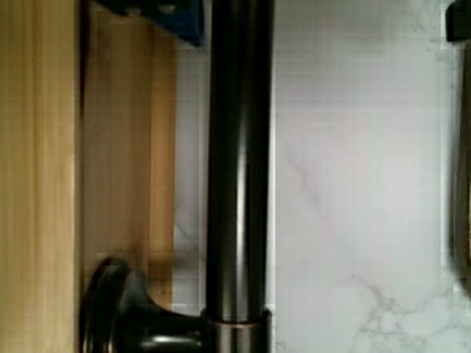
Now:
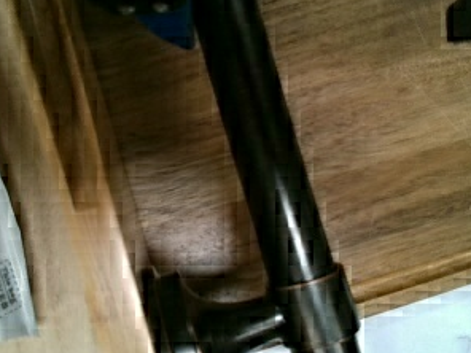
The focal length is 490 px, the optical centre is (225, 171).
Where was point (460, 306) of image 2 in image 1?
out of view
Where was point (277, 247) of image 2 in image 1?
moved
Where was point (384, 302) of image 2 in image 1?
out of view
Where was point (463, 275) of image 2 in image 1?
out of view
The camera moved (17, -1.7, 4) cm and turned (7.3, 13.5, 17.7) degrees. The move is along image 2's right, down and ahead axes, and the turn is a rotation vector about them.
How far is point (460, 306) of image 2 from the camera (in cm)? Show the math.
In image 1: out of view, so can't triangulate
Depth by eye ≈ 24.2 cm
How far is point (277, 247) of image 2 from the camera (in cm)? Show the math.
In image 1: it moved, so can't triangulate
Depth by eye ≈ 16.6 cm
